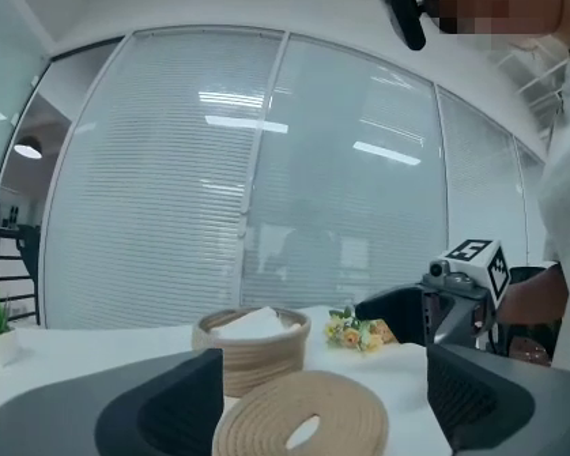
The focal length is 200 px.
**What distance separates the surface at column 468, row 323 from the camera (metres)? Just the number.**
0.129

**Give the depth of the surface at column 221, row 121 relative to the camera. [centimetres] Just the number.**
94.4

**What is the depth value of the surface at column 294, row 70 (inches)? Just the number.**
39.9

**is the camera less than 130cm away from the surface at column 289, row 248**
Yes.

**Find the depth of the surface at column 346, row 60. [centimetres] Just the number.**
105.6

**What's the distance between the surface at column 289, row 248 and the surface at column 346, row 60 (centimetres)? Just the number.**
118.8

